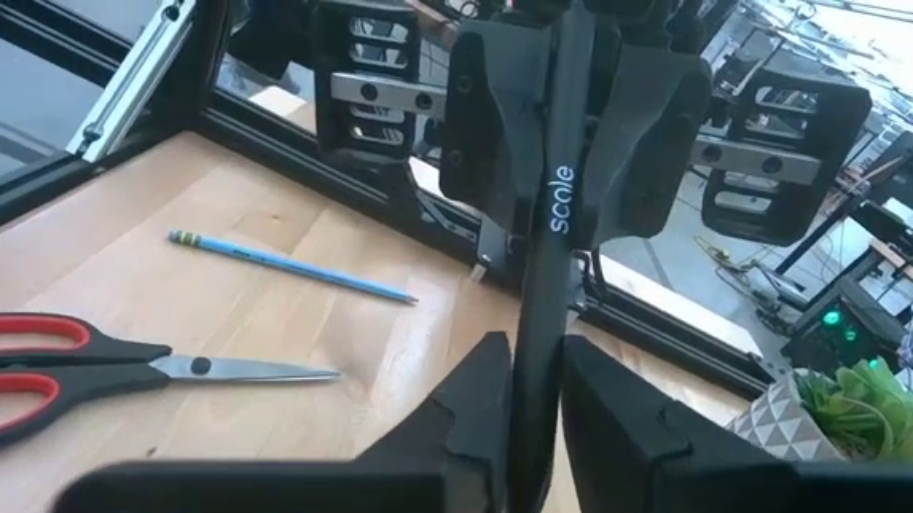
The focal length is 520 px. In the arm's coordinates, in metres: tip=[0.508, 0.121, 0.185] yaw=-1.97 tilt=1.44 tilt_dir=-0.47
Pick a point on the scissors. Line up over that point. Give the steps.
Scissors: pixel (105, 367)
Spot straight below the gripper: (533, 371)
Gap right in the image ≈ -0.133 m
Gap up in the image ≈ 0.113 m
Image right, in the arm's axes = (cos(yaw), sin(yaw)) = (cos(-1.97), sin(-1.97)) = (-0.389, -0.921)
Image up, in the arm's axes = (-sin(yaw), cos(yaw)) = (0.921, -0.389)
Move = gap right · image right + gap up · image up = -0.133 · (-0.389, -0.921) + 0.113 · (0.921, -0.389) = (0.156, 0.079) m
Target = tip + move = (0.508, 0.121) + (0.156, 0.079) = (0.664, 0.200) m
Distance to move = √(0.156² + 0.079²) = 0.175 m
Lined up already (within 0.02 m)? 0.175 ≥ 0.02, so no
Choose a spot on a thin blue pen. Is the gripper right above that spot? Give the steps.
Thin blue pen: pixel (184, 238)
Spot straight below the gripper: (533, 371)
Gap right in the image ≈ -0.158 m
Gap up in the image ≈ 0.235 m
Image right, in the arm's axes = (cos(yaw), sin(yaw)) = (cos(-1.97), sin(-1.97)) = (-0.389, -0.921)
Image up, in the arm's axes = (-sin(yaw), cos(yaw)) = (0.921, -0.389)
Move = gap right · image right + gap up · image up = -0.158 · (-0.389, -0.921) + 0.235 · (0.921, -0.389) = (0.278, 0.054) m
Target = tip + move = (0.508, 0.121) + (0.278, 0.054) = (0.786, 0.175) m
Distance to move = √(0.278² + 0.054²) = 0.283 m
Lined up (within 0.02 m)? 0.283 ≥ 0.02, so no
